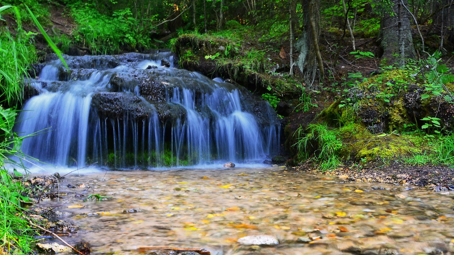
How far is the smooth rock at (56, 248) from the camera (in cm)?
176.4
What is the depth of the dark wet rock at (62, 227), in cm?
211.5
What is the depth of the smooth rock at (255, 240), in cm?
197.2
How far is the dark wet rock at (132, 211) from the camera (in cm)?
270.5
